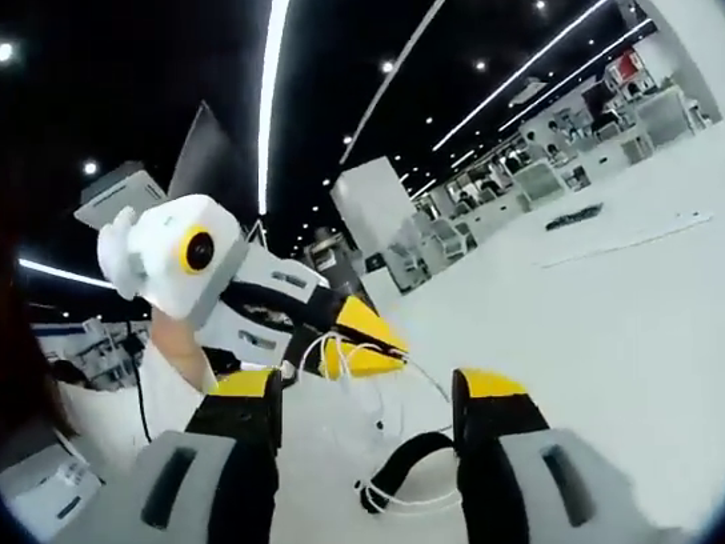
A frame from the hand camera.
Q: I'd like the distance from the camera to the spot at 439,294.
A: 26.9 inches
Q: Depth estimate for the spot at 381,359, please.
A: 7.0 inches
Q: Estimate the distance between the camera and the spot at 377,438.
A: 9.3 inches
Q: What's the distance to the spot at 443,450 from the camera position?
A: 7.1 inches
